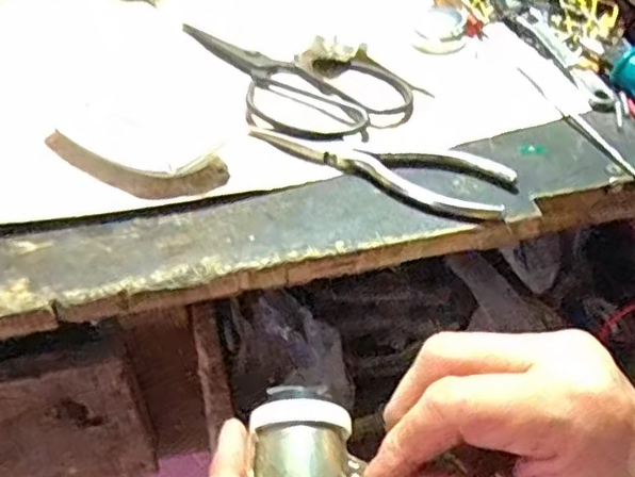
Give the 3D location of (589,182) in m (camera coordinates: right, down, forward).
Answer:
(0.152, -0.031, 0.374)

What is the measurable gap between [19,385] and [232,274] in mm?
148

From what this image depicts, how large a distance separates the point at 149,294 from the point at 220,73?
188mm

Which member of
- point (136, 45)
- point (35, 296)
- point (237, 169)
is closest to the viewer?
point (35, 296)

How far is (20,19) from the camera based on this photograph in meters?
0.51

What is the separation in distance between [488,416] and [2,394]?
27.5 centimetres

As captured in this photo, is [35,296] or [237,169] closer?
[35,296]

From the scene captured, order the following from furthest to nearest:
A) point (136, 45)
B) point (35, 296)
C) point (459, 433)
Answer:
1. point (136, 45)
2. point (35, 296)
3. point (459, 433)

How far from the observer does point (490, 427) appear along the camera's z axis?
22.6 cm

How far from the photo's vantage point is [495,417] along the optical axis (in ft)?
0.74

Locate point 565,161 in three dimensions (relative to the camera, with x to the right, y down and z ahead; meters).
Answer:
(0.142, -0.044, 0.386)

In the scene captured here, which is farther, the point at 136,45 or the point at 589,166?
the point at 136,45

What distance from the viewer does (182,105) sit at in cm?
41.8

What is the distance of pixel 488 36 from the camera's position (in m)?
0.48

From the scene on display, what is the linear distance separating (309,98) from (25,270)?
0.20m

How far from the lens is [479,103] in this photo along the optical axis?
0.43 metres

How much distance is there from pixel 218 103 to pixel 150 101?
43mm

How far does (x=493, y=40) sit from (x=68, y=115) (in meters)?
0.29

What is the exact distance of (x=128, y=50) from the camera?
1.585ft

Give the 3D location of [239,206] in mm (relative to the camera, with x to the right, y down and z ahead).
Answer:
(-42, -17, 361)

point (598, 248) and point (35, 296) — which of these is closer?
point (35, 296)

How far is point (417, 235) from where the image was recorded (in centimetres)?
34.1

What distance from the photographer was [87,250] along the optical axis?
0.33m
